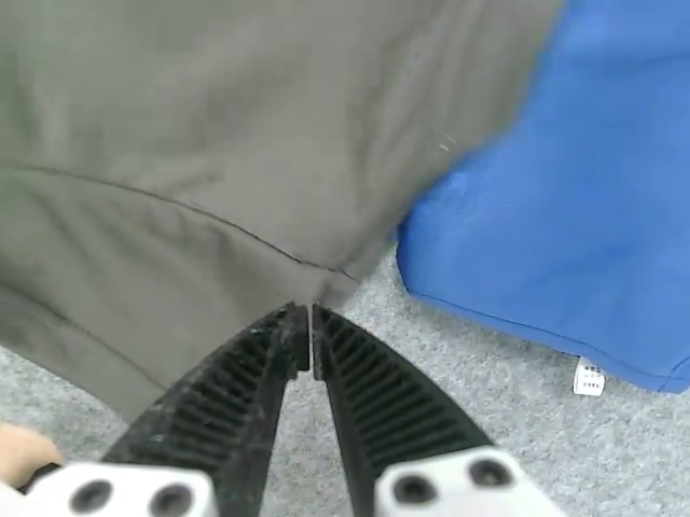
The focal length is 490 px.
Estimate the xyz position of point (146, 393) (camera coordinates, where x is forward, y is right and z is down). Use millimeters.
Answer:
(195, -77, 56)

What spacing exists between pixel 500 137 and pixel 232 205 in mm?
98

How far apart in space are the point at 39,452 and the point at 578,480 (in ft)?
0.852

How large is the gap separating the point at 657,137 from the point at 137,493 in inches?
7.79

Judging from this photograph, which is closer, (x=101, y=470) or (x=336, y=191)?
(x=101, y=470)

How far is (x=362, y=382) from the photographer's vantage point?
0.102 m

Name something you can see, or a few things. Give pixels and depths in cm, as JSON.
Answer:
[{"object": "blue shirt", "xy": [561, 194], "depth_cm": 18.0}, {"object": "olive shirt", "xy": [217, 129], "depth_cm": 16.8}]

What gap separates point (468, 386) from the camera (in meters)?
0.229

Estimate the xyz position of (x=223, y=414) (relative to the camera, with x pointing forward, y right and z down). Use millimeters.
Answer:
(92, -22, 30)

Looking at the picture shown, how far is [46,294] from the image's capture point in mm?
178

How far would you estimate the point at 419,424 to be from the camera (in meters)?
0.089

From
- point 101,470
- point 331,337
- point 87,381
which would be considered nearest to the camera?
point 101,470

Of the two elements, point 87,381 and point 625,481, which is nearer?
point 87,381

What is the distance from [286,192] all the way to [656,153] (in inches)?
5.41

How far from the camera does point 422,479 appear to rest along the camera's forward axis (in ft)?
0.249

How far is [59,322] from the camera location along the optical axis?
0.597 feet

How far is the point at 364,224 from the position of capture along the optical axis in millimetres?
184

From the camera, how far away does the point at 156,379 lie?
7.63 inches
